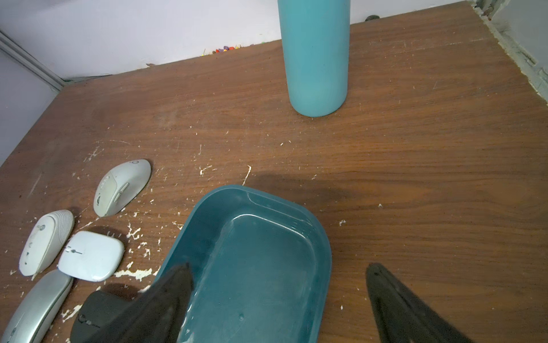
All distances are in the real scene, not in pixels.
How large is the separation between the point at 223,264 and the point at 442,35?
1.716ft

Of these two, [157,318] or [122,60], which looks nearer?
[157,318]

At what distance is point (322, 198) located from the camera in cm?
26.5

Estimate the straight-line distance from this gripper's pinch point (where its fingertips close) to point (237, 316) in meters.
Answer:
0.175

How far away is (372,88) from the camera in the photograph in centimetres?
33.1

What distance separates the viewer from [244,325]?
0.217 meters

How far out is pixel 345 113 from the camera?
320mm

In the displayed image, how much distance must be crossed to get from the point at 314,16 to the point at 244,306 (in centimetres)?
31.1

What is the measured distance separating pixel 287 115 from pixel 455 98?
10.08 inches

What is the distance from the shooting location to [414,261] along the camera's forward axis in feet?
0.692

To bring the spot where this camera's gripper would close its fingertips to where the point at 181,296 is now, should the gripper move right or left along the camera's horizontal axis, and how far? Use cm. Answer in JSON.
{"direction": "left", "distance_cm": 4.4}

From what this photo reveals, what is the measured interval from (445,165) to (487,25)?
11.68 inches

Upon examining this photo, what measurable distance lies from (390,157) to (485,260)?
13.7cm

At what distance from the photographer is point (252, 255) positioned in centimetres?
25.0

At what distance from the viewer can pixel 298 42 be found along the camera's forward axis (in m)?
0.229

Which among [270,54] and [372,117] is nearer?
[372,117]

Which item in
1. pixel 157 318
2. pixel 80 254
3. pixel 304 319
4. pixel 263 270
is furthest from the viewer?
pixel 80 254

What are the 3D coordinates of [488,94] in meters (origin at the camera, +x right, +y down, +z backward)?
(0.314, -0.098, -0.281)

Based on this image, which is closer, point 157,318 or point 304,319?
point 157,318

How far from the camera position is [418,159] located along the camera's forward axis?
260mm

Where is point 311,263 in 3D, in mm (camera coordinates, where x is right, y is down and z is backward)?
(43, 108, -230)

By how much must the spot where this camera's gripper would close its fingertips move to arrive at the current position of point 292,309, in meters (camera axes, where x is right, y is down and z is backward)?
(0.018, 0.097, -0.120)

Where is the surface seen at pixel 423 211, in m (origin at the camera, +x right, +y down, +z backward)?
(0.178, 0.050, -0.231)

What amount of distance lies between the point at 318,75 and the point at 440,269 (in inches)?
9.86

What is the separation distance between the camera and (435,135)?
27.1 cm

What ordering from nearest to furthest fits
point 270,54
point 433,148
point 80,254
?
point 433,148, point 80,254, point 270,54

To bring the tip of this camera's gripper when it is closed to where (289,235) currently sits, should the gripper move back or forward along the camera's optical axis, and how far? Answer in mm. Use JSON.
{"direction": "forward", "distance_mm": 155}
